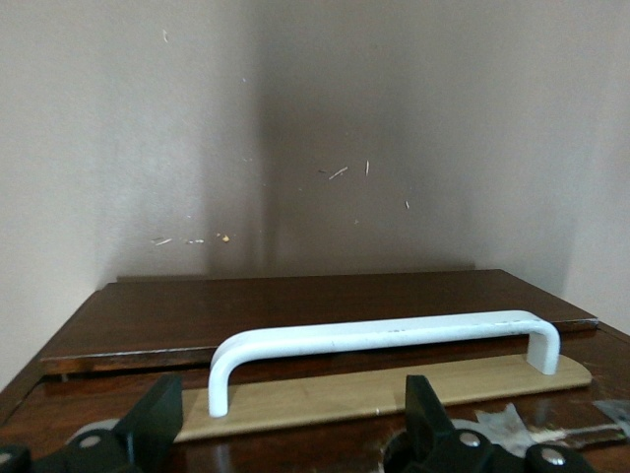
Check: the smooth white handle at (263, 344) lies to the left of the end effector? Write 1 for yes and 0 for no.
1

